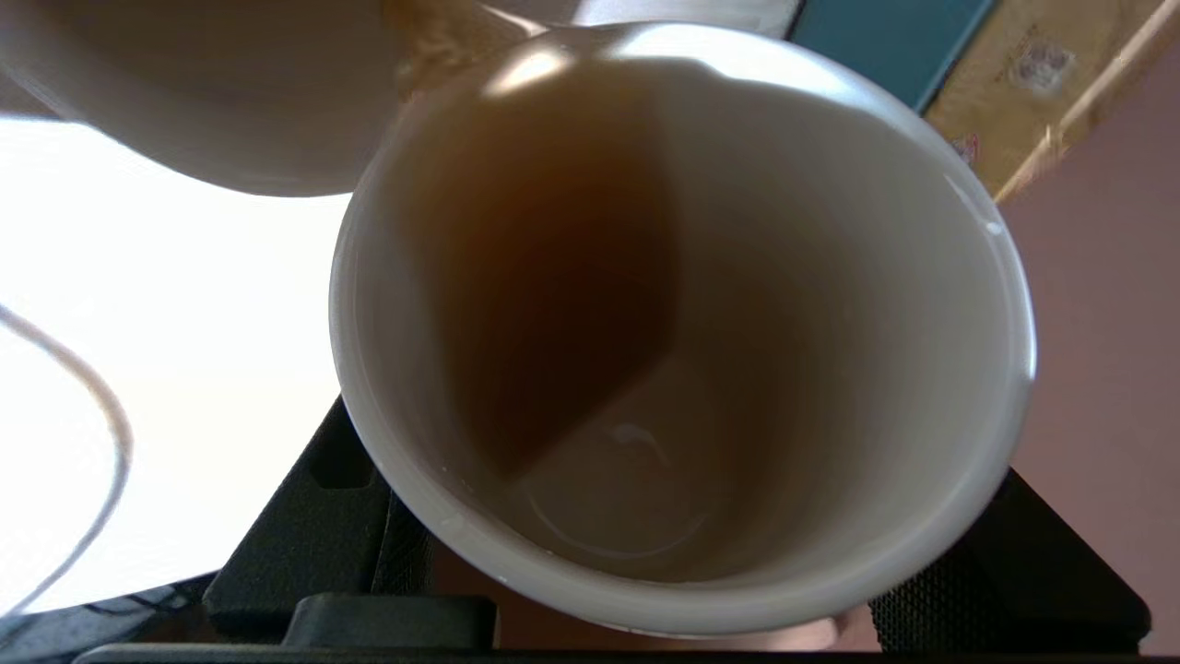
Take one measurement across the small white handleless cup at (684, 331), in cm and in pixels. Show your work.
Real size ≈ 8.0 cm
Edge pixels: (339, 240), (1022, 420)
Size in the image = sqrt((1022 - 339)^2 + (420 - 240)^2) = 706 px
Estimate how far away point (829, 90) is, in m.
0.08
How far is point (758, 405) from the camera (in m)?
0.13
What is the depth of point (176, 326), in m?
0.22
